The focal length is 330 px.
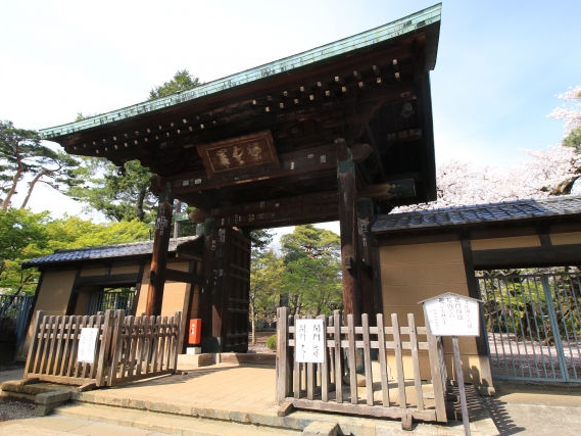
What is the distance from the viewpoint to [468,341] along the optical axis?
5878 mm

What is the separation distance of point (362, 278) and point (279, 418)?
347cm

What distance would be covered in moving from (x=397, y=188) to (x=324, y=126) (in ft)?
7.83

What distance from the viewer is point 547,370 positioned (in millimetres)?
8650

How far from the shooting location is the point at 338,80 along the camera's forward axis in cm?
531

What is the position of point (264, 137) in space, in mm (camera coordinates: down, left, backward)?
(-1614, 512, -6527)

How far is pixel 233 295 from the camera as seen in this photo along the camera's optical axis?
30.1ft

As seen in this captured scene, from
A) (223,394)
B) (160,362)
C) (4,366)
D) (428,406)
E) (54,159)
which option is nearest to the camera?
(428,406)

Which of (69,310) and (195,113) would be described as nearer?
(195,113)

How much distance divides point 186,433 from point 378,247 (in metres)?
4.76

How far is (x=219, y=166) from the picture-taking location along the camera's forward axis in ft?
23.6

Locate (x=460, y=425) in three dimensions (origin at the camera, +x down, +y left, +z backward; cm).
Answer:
(215, -176, -342)

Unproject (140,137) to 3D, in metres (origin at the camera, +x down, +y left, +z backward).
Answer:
(-1.72, 3.20, -6.93)

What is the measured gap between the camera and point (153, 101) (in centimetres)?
636

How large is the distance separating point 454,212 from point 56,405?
776cm

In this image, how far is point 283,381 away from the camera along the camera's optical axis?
13.3ft

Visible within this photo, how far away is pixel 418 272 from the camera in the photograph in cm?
650

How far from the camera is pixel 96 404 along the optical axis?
4.53 m

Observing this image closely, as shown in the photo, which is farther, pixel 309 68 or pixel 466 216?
pixel 466 216

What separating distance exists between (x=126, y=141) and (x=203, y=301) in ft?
14.4

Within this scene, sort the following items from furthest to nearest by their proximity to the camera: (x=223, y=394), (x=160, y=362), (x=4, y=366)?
(x=4, y=366)
(x=160, y=362)
(x=223, y=394)

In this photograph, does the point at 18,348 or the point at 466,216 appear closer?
the point at 466,216

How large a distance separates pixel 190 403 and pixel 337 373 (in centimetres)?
192
